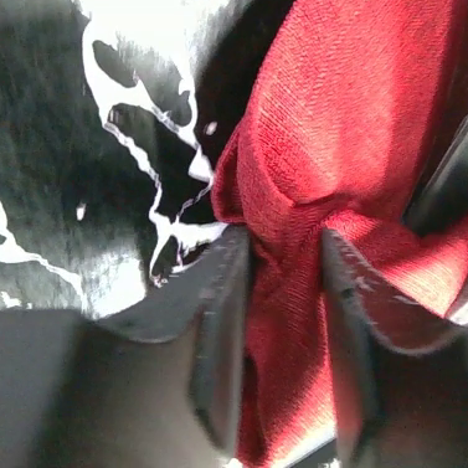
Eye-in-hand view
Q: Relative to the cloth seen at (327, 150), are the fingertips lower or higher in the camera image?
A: The fingertips are lower in the camera image.
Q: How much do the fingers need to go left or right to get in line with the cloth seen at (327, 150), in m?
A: It's 0.012 m to the right.
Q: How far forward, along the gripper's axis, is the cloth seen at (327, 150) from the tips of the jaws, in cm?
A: It's 1.9 cm.
